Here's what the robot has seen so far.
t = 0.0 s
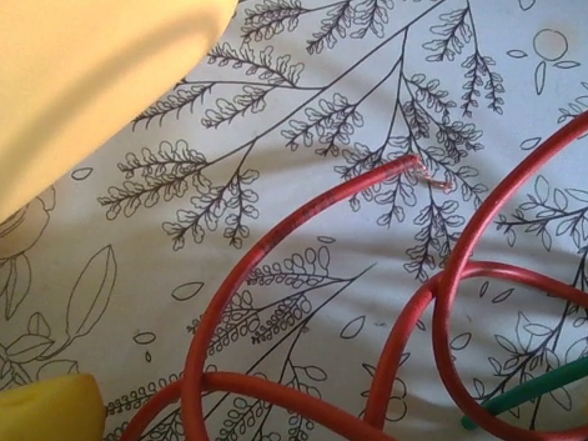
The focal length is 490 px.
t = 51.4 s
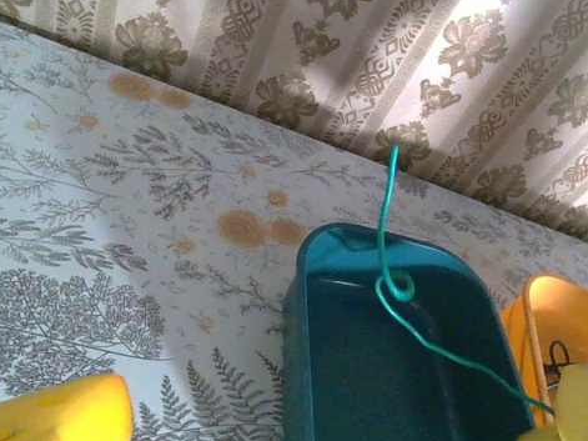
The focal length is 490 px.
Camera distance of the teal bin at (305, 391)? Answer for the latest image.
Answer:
10.3in
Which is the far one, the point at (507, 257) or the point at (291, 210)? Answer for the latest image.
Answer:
The point at (507, 257)
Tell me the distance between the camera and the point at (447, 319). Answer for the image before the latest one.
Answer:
3.7in
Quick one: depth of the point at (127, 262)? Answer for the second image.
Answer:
13.8in
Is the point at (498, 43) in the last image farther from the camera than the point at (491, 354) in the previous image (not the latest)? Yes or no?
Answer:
Yes
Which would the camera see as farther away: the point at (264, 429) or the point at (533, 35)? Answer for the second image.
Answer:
The point at (533, 35)
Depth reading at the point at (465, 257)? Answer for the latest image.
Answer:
19.6in
